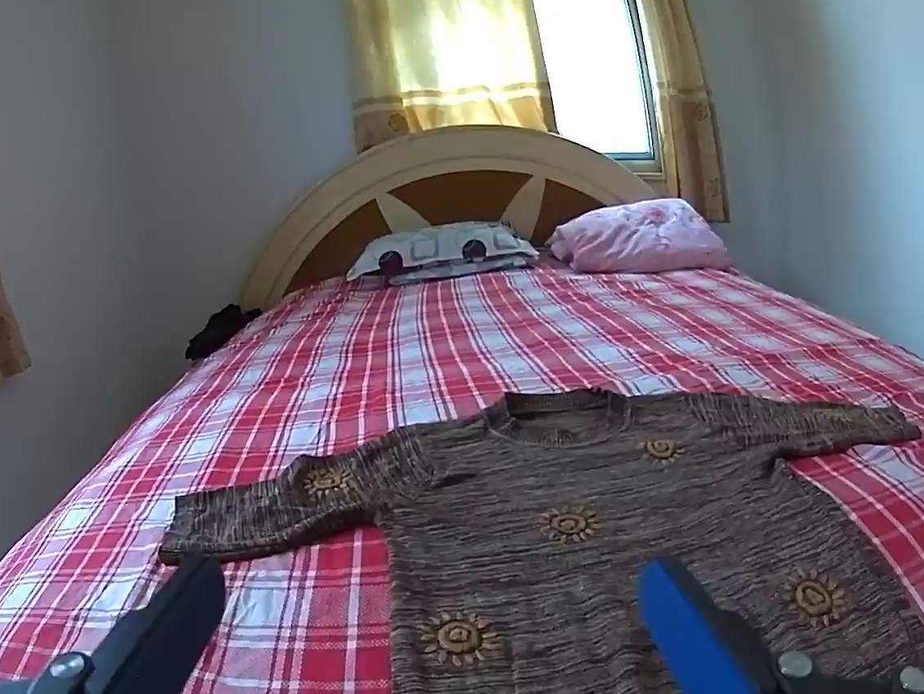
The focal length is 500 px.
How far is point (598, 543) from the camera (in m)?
0.408
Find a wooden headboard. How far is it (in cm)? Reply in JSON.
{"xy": [535, 180], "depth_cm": 179.0}
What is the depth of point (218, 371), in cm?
108.3
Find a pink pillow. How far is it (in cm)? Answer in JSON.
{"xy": [648, 235], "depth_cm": 146.1}
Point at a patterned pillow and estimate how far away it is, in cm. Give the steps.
Pixel: (454, 245)
Opposite edges: (354, 264), (522, 239)
Size in the image = √((522 - 354)² + (264 - 239)²) = 170 px
Real size ≈ 57.1 cm
Distance from the camera = focal length × real size / size in the image = 500 × 57.1 / 170 = 167.9 cm
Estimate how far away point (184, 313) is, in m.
2.044
